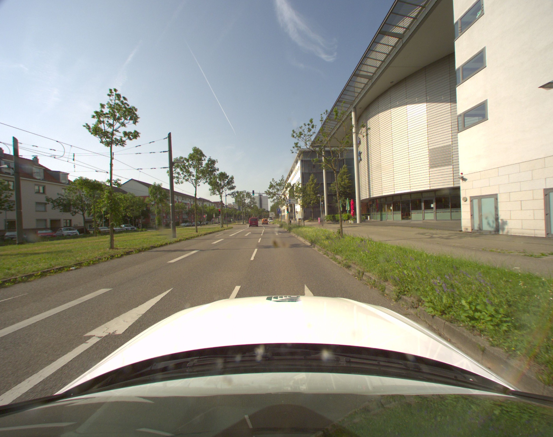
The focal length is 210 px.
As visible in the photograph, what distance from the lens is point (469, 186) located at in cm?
1277

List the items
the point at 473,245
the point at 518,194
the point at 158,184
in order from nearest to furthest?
the point at 473,245 < the point at 518,194 < the point at 158,184

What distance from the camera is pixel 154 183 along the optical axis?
3573 centimetres

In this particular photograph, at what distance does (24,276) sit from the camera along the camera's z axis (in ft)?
18.4

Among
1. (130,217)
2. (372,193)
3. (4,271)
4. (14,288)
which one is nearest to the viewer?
(14,288)

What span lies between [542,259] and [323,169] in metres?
9.76

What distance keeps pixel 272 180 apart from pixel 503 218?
2993 cm

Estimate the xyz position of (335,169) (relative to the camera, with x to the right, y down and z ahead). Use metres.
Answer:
(3.04, -2.55, 11.31)

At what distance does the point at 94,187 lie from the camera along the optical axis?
2262 cm

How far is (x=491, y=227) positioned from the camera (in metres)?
11.6

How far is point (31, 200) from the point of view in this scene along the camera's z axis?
3499 centimetres

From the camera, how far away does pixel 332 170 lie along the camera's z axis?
37.3 ft

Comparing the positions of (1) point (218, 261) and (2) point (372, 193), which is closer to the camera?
(1) point (218, 261)

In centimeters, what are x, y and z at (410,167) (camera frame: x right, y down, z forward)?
(1433, -536, 2275)

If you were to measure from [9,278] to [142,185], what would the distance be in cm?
8124

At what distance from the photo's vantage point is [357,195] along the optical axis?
2873 centimetres

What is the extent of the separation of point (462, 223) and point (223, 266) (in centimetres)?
1500

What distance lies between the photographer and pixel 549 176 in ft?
29.9

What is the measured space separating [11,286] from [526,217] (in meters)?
19.3

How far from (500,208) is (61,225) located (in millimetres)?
61184

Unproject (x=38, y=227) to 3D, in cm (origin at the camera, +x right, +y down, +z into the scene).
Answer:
(-4205, 170, 3593)

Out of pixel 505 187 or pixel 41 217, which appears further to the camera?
pixel 41 217

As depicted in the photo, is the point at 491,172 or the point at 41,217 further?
the point at 41,217
